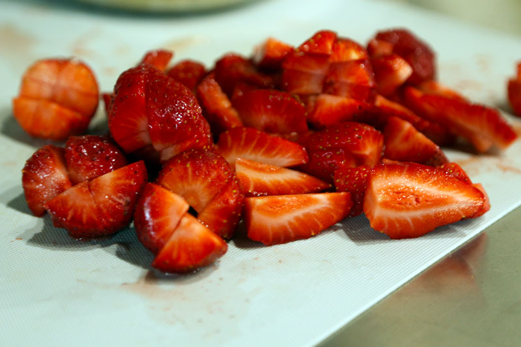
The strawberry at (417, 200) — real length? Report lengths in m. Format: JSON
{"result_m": 0.034}
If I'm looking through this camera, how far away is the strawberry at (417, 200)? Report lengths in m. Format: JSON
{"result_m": 0.238}
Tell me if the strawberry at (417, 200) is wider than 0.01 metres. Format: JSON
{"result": true}
